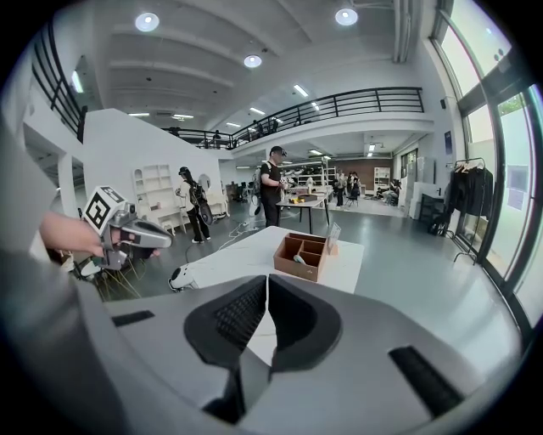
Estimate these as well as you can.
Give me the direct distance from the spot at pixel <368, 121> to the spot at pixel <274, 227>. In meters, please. 3.957 m
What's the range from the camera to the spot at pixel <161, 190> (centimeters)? 284.4 cm
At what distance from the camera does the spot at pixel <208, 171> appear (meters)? 4.064 m
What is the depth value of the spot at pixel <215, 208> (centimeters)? 425.7 cm
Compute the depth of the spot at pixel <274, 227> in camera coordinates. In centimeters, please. 105.1 cm
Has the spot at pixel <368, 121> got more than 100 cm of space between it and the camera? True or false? true
